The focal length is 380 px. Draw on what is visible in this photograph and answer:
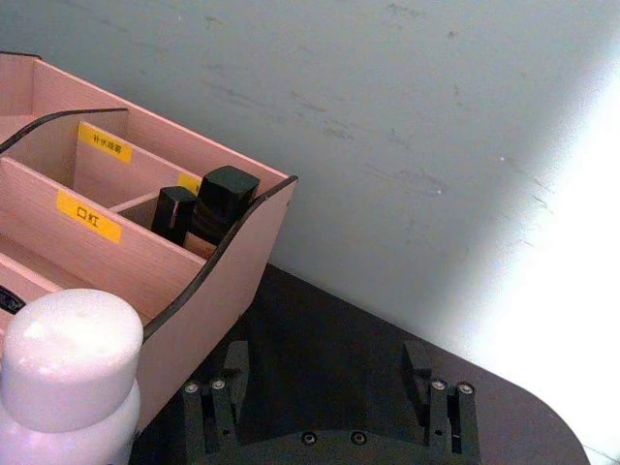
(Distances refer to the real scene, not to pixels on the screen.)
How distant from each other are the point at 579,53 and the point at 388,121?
0.524 ft

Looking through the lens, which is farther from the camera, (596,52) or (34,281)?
(596,52)

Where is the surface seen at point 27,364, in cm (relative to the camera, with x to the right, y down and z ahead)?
(-7.2, 3.4, 9.8)

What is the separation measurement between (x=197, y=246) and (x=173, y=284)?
28 mm

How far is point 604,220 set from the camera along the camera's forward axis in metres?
0.345

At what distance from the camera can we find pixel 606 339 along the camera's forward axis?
1.248 ft

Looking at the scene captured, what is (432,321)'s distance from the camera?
427 mm

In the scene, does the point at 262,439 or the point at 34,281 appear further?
the point at 262,439

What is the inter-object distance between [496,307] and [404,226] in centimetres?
13.1

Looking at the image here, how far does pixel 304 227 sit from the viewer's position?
0.433 meters

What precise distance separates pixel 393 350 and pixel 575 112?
0.889 ft

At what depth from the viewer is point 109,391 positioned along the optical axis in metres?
0.109

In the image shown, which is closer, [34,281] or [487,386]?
[34,281]

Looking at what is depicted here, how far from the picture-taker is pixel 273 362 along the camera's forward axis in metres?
0.315

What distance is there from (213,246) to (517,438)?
321mm

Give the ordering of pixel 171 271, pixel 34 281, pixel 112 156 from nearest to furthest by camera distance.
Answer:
1. pixel 34 281
2. pixel 171 271
3. pixel 112 156

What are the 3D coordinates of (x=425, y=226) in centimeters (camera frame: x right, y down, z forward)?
(12.2, -0.7, 39.3)

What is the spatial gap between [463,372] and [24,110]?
1.661ft

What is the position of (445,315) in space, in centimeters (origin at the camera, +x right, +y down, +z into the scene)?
(15.2, 9.1, 42.0)

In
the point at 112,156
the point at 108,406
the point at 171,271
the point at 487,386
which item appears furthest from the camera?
the point at 487,386

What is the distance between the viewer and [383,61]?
0.350 m

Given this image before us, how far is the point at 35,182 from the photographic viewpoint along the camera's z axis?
0.796 feet

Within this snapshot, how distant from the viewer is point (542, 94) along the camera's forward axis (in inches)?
12.79
